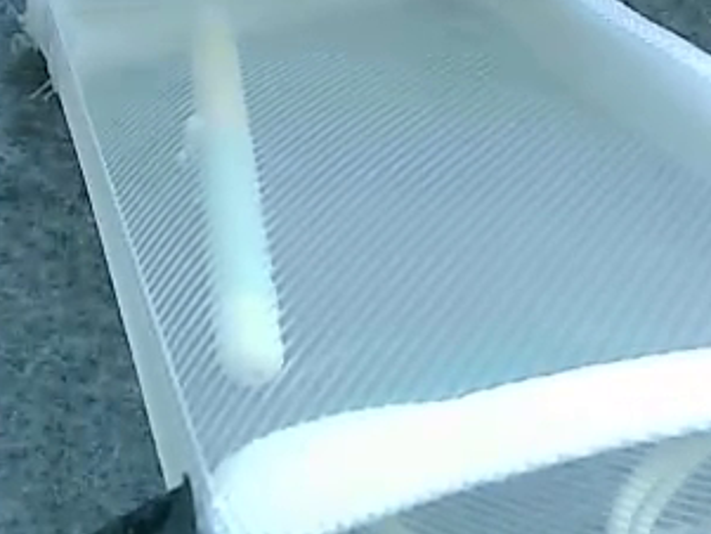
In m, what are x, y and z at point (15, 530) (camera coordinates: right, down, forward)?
(-0.087, 0.067, 0.262)

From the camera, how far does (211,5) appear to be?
28.2 centimetres

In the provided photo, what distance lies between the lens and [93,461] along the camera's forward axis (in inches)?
10.55

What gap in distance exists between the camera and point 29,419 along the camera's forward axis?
267 mm

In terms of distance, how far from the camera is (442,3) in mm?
289

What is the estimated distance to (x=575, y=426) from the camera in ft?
0.352

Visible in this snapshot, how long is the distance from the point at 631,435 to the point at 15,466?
7.72 inches

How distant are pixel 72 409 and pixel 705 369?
0.192 meters

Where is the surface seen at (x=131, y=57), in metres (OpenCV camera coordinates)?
(-0.058, -0.054, 0.277)

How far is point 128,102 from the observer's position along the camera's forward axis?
10.29 inches

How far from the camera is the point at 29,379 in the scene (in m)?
0.269

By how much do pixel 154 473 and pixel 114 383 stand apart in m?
0.026

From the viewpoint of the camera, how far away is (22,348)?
270 millimetres
